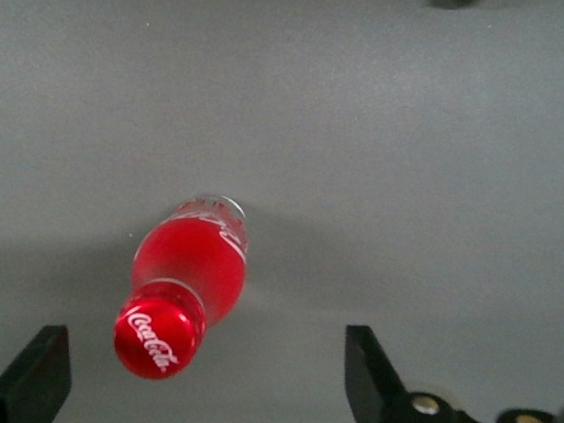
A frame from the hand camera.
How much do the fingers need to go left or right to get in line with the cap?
left by 1.1 centimetres
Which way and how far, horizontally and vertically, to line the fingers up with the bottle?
left by 0.6 centimetres, up by 1.4 centimetres
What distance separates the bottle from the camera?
18.8 centimetres
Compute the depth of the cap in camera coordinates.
14.3 centimetres
